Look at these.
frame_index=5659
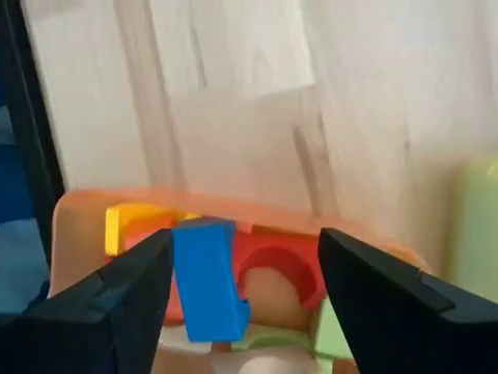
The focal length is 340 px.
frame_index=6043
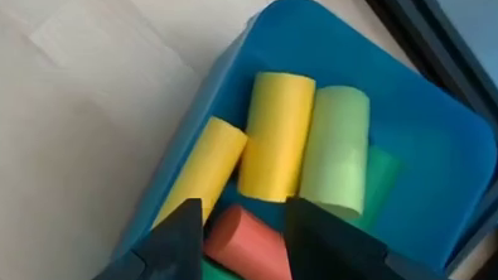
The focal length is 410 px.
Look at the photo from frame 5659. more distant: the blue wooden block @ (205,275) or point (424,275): The blue wooden block @ (205,275)
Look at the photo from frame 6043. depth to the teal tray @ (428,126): 0.210 m
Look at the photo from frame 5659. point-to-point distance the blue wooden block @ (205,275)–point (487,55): 0.196 m
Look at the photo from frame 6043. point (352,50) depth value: 0.179 m
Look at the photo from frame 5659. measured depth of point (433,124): 0.205 m
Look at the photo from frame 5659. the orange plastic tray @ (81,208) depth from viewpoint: 0.179 m
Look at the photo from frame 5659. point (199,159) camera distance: 0.225 m
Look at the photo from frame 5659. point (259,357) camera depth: 0.197 m
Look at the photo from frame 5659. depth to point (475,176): 0.186 m
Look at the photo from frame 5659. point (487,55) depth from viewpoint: 0.197 m
